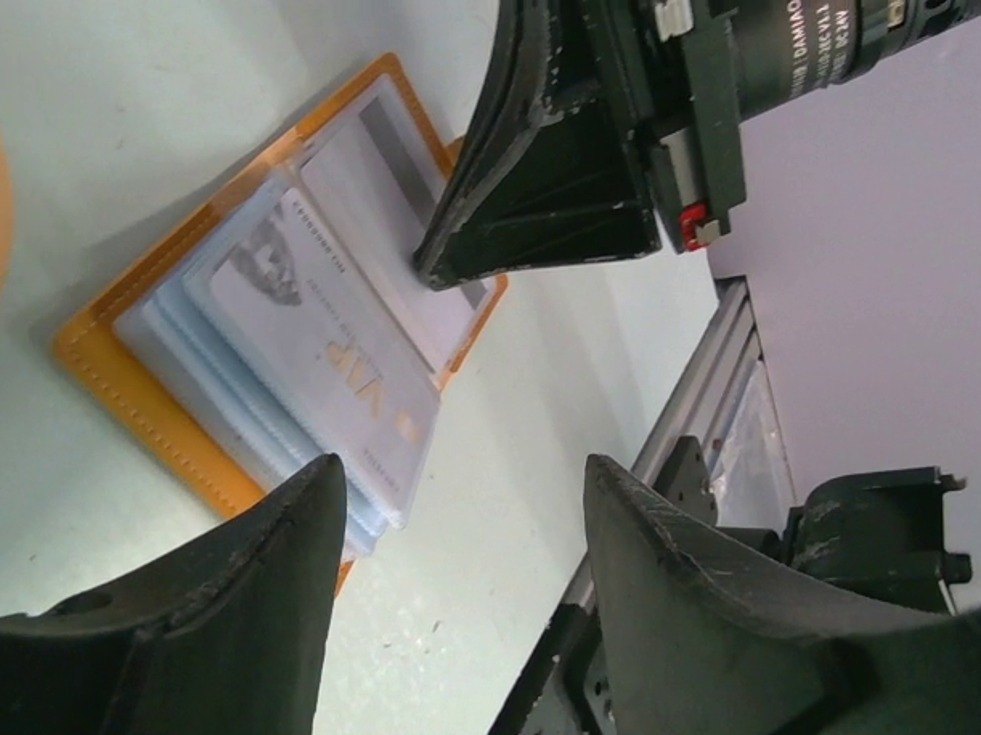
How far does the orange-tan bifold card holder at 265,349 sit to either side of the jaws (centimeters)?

left 5.1 centimeters

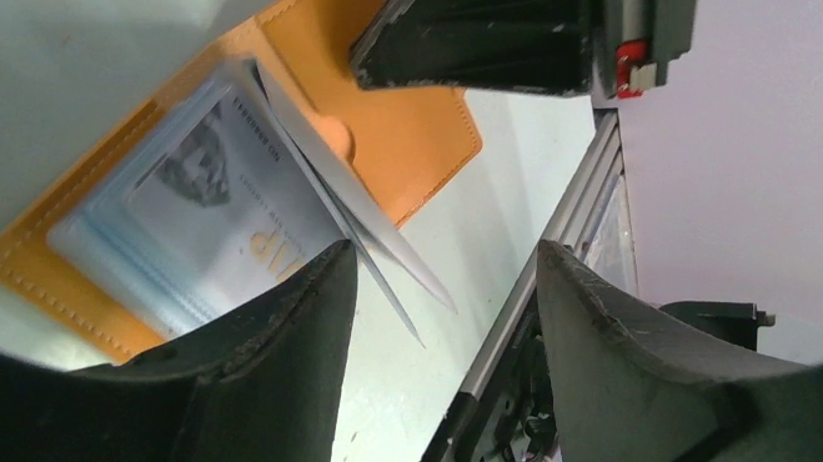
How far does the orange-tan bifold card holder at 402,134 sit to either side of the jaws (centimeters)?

left 1.8 centimeters

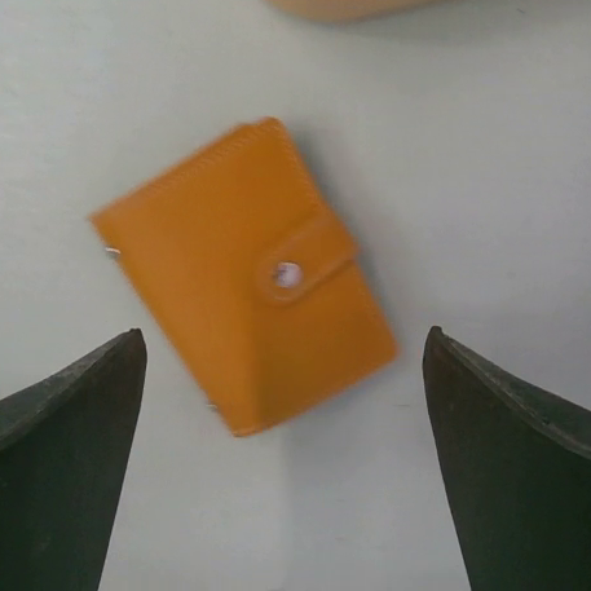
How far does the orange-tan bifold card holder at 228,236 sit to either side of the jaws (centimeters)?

left 1.9 centimeters

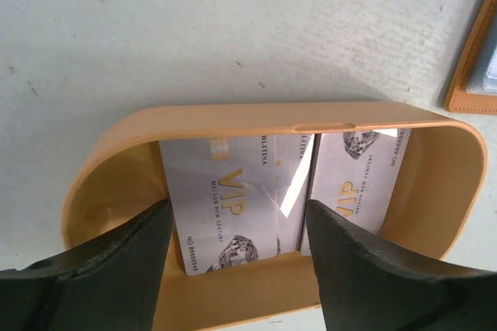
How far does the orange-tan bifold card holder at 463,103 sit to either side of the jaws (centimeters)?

right 13.0 centimeters

